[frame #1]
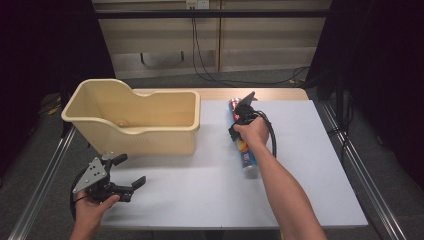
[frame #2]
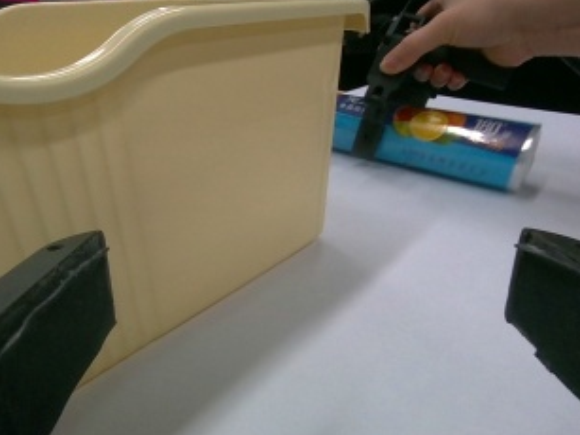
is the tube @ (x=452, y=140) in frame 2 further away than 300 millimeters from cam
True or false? true
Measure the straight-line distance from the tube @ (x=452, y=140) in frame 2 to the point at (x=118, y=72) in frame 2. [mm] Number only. 315
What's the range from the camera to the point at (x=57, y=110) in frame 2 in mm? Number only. 134
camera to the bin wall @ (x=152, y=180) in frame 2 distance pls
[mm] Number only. 174
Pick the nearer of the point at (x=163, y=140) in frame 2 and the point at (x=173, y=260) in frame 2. point at (x=163, y=140) in frame 2
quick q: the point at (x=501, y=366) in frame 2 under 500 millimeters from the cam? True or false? true
